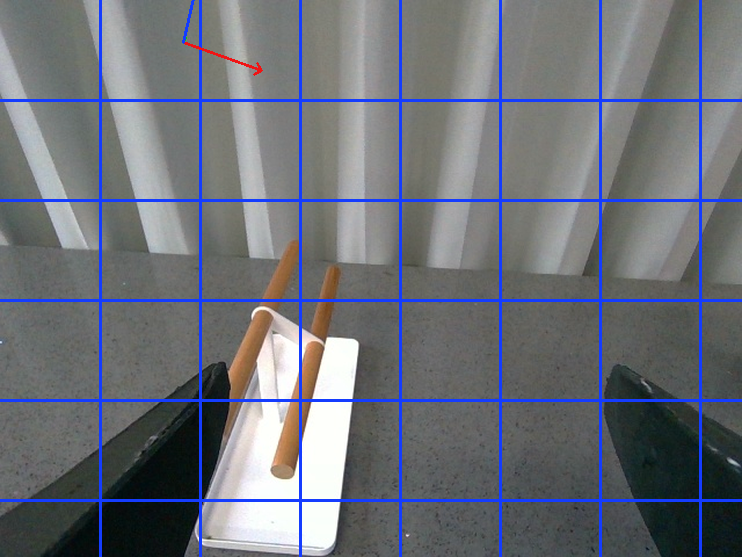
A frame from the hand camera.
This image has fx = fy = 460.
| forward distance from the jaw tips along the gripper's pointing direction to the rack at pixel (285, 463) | 10.9 cm |
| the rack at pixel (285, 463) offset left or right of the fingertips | Left by 6.0 cm |
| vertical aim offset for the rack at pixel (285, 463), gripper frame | Down by 16.2 cm |
